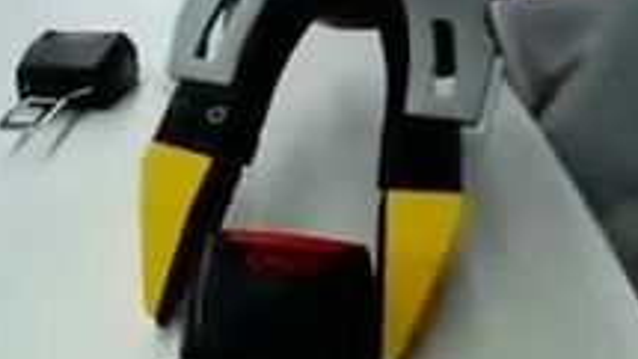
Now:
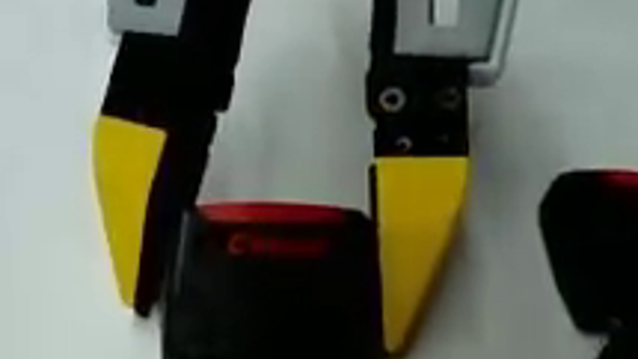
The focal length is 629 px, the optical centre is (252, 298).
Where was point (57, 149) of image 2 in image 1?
out of view
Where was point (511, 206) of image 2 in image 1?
hidden
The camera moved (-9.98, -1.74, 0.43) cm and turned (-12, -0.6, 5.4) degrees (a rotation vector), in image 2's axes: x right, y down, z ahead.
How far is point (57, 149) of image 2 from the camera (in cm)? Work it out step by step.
In image 1: out of view, so can't triangulate
Depth by eye ≈ 20.9 cm
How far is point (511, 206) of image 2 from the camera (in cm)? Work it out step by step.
In image 1: hidden, so can't triangulate
Depth by eye ≈ 18.7 cm
